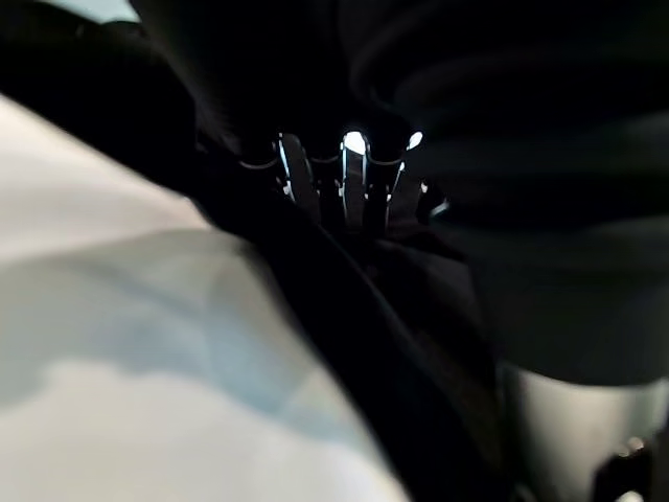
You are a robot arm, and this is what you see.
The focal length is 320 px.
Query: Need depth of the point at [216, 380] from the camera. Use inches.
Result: 3.3 in
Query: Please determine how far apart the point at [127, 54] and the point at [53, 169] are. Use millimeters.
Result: 51 mm
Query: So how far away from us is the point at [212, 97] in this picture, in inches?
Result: 3.0 in
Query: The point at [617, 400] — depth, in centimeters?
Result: 6.2 cm
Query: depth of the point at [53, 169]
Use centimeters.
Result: 9.2 cm
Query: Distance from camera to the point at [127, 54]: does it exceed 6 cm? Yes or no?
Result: Yes
